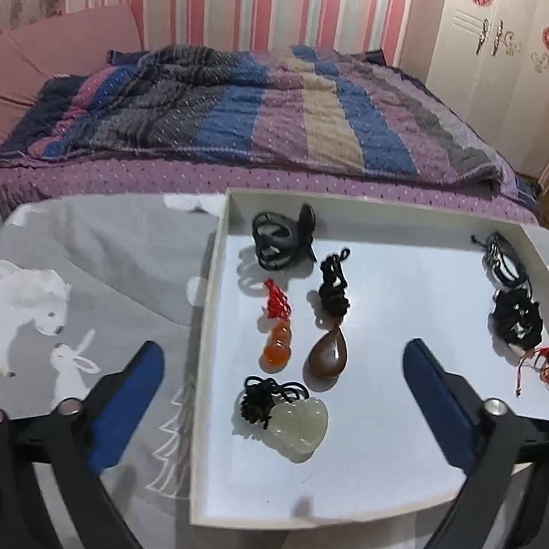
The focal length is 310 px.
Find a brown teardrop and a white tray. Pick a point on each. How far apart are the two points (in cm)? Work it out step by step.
Brown teardrop: pixel (327, 359), depth ~ 18.7 cm
White tray: pixel (415, 274), depth ~ 25.8 cm
Gap in the image plane ~ 10.5 cm
Depth gap = 25.8 - 18.7 = 7.1 cm
Total distance = sqrt(gap in the image plane**2 + depth gap**2) = sqrt(10.5**2 + 7.1**2) = 12.7 cm
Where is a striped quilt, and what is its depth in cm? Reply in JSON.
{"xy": [319, 110], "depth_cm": 104.6}
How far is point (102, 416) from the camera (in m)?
0.066
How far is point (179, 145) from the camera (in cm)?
81.8
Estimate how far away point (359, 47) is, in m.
2.068
